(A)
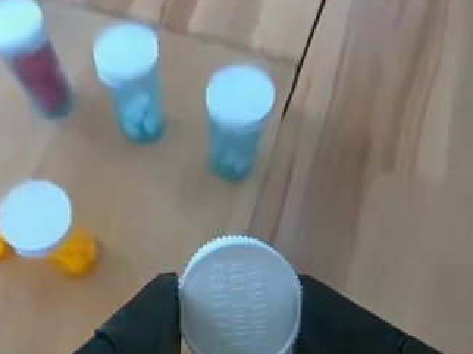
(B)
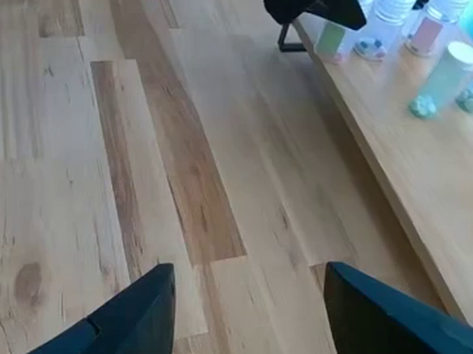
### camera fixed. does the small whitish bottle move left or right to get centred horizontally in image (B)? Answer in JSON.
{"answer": "left"}

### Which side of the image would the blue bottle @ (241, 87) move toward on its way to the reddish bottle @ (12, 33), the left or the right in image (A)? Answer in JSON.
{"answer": "left"}

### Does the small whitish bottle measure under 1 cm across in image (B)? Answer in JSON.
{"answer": false}

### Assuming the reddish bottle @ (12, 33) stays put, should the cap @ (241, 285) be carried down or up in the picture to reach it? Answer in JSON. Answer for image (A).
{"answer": "up"}

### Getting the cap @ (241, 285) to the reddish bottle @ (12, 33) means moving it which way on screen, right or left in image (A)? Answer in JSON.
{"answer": "left"}

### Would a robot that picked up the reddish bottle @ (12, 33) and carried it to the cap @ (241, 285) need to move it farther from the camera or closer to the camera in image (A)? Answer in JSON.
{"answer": "closer"}

